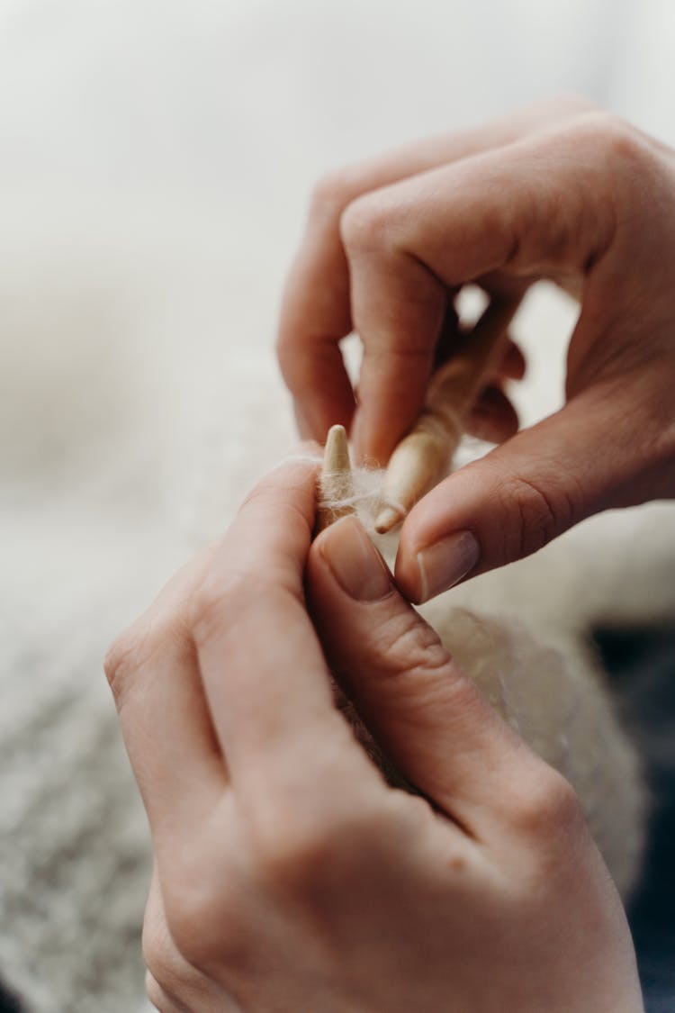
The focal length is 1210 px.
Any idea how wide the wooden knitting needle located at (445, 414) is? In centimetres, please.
approximately 0.9 centimetres
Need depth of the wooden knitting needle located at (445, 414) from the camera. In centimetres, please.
approximately 24.9 centimetres
